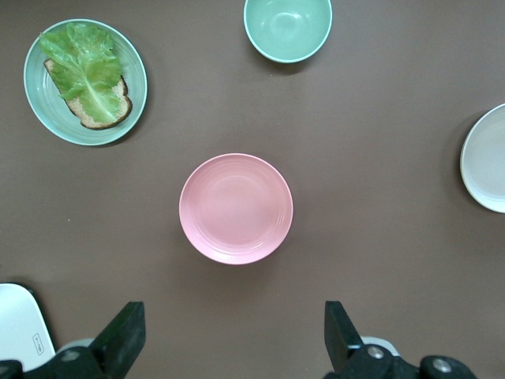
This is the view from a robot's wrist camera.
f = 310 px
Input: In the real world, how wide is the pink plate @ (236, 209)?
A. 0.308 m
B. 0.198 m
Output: B. 0.198 m
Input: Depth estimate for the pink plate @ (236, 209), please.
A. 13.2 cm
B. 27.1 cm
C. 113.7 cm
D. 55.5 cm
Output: D. 55.5 cm
